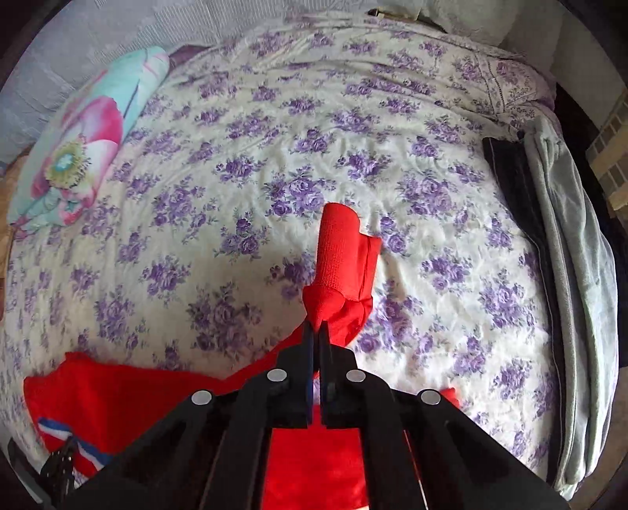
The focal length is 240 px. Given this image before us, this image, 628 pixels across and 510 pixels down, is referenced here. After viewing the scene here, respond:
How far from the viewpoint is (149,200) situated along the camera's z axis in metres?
0.271

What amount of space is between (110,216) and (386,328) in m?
0.403

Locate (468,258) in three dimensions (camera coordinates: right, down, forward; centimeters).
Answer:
(17.7, -1.1, 24.0)

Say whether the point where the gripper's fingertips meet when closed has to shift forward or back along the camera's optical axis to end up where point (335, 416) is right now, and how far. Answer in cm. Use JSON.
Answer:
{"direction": "back", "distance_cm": 6.2}

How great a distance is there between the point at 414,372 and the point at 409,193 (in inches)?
7.91

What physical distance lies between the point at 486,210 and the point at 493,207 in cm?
1.8

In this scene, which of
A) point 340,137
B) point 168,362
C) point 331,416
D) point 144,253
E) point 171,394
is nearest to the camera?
point 331,416

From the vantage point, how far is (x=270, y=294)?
0.744ft

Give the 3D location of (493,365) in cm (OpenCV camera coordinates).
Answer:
(19.9, 11.0, 19.9)

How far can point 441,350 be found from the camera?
0.209 metres

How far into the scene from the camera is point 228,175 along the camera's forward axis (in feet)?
0.913

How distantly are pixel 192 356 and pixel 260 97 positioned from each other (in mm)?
410

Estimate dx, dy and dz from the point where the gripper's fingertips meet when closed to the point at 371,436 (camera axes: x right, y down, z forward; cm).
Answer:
(1.4, 0.8, -7.8)

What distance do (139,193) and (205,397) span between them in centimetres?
34.1

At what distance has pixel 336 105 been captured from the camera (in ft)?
1.060

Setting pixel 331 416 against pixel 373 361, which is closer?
pixel 331 416

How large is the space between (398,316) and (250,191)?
8.40 inches

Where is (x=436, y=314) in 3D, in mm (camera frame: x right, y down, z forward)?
(123, 47, 221)

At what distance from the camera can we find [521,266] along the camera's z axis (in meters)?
0.235

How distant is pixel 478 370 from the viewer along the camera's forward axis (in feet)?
0.655

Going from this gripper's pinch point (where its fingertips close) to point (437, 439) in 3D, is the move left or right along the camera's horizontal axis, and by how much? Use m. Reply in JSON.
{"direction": "right", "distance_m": 0.032}

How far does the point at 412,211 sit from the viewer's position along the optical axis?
259 millimetres

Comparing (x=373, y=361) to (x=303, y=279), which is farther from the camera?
(x=303, y=279)

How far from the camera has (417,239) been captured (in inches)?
9.77

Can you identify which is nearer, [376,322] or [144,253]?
[376,322]

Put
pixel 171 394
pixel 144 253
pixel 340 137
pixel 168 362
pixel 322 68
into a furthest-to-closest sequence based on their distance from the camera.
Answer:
pixel 322 68
pixel 340 137
pixel 144 253
pixel 168 362
pixel 171 394

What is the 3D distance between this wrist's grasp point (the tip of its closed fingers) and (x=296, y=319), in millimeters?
92
